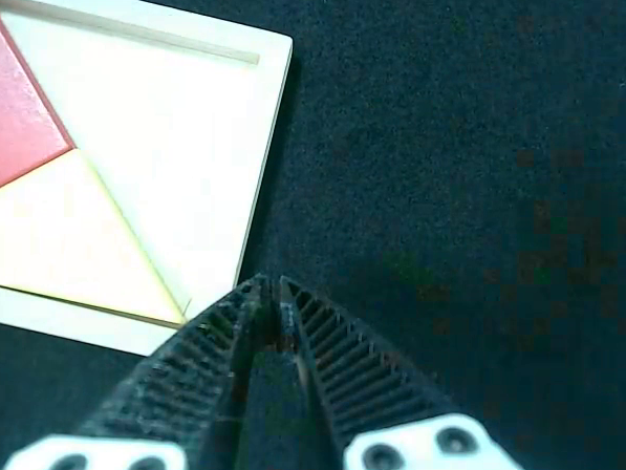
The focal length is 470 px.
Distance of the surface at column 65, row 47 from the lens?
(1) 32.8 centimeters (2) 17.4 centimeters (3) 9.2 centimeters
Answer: (2) 17.4 centimeters
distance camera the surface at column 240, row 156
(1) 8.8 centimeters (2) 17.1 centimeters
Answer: (2) 17.1 centimeters
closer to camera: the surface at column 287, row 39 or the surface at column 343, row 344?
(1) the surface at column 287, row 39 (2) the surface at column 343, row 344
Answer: (2) the surface at column 343, row 344
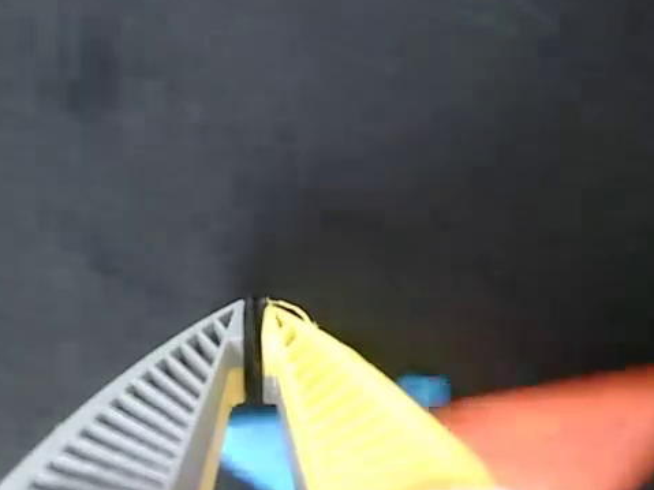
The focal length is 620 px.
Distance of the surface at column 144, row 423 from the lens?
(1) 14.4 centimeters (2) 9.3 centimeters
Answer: (2) 9.3 centimeters
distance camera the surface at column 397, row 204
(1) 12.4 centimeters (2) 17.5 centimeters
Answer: (1) 12.4 centimeters
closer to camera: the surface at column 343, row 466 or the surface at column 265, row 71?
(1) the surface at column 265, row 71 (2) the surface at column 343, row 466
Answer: (2) the surface at column 343, row 466
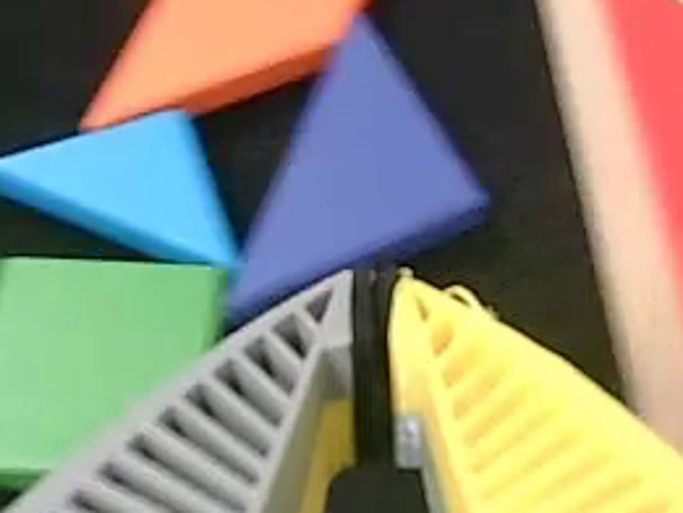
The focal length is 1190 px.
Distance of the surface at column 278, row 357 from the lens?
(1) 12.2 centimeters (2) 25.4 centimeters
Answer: (1) 12.2 centimeters
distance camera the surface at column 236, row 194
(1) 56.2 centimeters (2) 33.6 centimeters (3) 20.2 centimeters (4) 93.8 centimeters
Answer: (3) 20.2 centimeters
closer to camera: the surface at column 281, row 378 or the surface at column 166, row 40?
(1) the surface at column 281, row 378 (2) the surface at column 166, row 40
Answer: (1) the surface at column 281, row 378
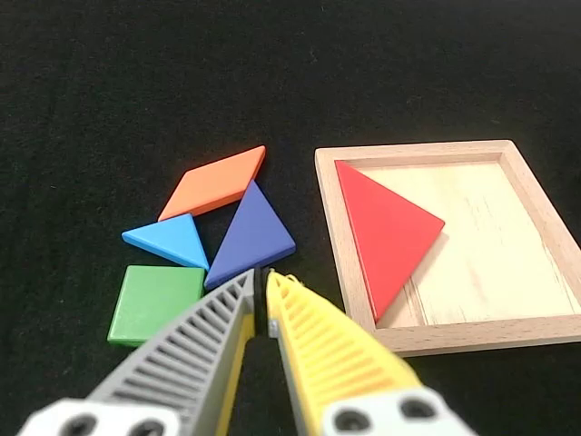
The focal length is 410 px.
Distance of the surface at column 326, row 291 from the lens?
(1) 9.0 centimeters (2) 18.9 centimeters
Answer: (2) 18.9 centimeters
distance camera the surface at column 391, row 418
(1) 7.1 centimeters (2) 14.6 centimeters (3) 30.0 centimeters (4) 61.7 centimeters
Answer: (1) 7.1 centimeters
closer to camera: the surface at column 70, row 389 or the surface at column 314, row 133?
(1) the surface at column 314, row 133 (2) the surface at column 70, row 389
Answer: (2) the surface at column 70, row 389
